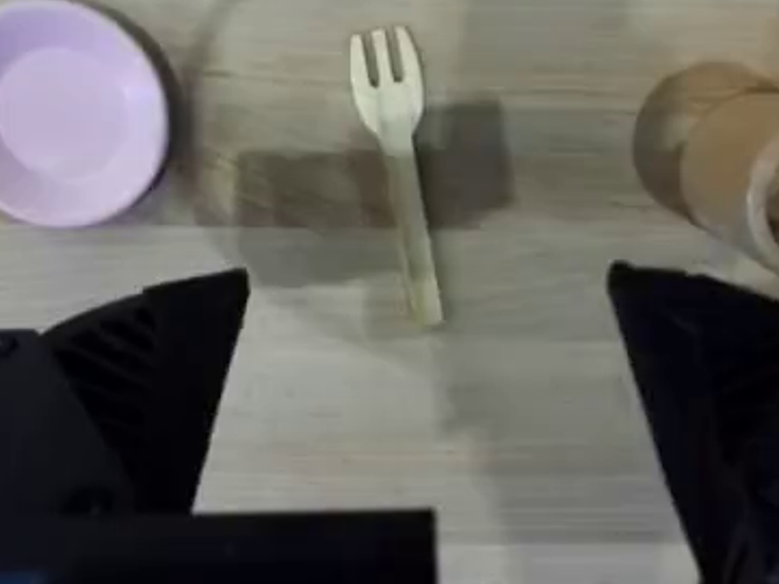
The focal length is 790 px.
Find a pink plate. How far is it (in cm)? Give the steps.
Location: (48, 83)
Edge pixels: (50, 1), (50, 226)
Apparent size = 226 - 1 = 225 px
Physical size ≈ 7.8 cm
Depth = focal length × physical size / apparent size = 790 × 7.8 / 225 = 27.4 cm
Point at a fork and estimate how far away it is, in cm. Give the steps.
Location: (390, 91)
Edge pixels: (381, 28), (409, 306)
Apparent size = √((409 - 381)² + (306 - 28)²) = 279 px
Physical size ≈ 10.5 cm
Depth = focal length × physical size / apparent size = 790 × 10.5 / 279 = 29.7 cm
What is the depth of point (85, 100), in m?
0.280
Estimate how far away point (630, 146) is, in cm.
29.7
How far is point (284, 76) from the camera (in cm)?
28.6
